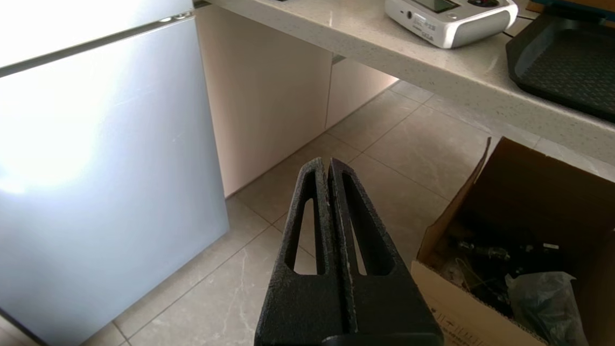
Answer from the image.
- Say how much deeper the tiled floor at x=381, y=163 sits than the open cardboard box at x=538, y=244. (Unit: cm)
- 40.8 cm
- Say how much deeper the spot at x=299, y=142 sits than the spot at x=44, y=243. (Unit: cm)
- 74.4 cm
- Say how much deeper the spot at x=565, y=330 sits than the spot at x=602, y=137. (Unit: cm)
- 34.0 cm
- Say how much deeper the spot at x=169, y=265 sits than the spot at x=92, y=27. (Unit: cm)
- 46.1 cm
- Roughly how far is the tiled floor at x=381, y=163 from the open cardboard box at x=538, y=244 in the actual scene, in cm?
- 66.2 cm
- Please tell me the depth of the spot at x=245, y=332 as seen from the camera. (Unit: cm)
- 100.7 cm
